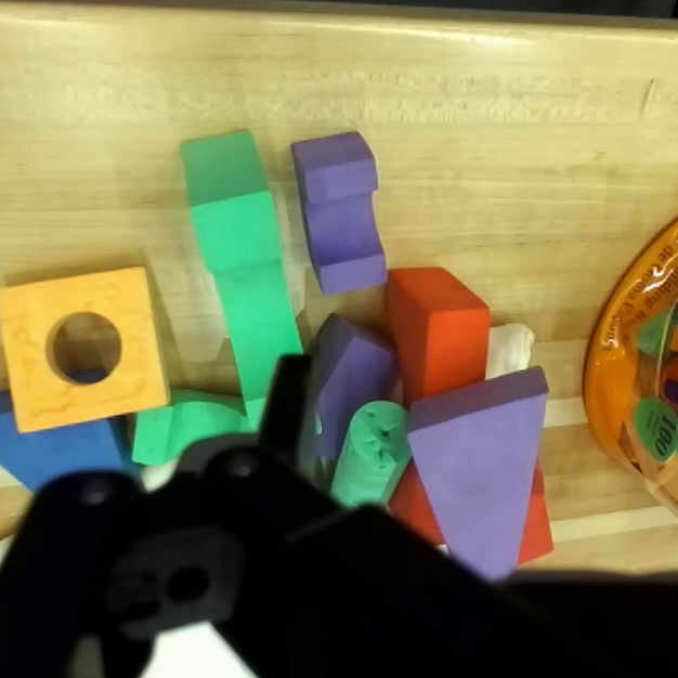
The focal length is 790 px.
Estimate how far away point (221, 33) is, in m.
0.38
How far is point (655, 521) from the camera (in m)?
0.70
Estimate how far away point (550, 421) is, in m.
0.59
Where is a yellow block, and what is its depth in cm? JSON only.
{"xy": [55, 401], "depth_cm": 40.4}
